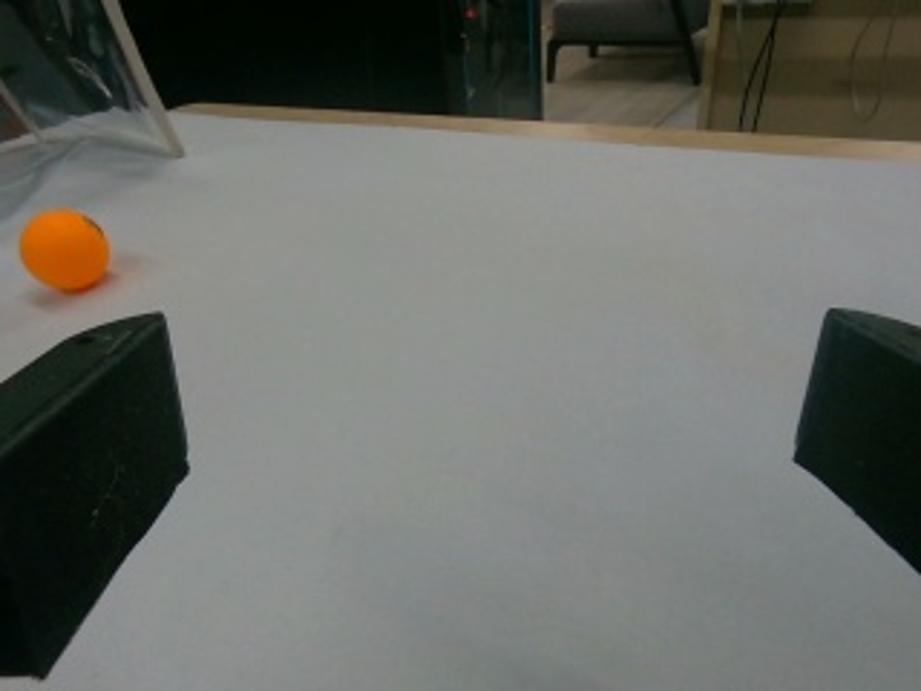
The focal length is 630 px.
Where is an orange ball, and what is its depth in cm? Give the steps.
Location: (61, 243)
Edge pixels: (64, 211), (64, 289)
Apparent size = 289 - 211 = 78 px
True size ≈ 3.9 cm
Distance = focal length * true size / apparent size = 630 * 3.9 / 78 = 31.5 cm
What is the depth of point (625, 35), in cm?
280.3
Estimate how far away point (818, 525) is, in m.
0.160
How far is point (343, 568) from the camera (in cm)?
16.7
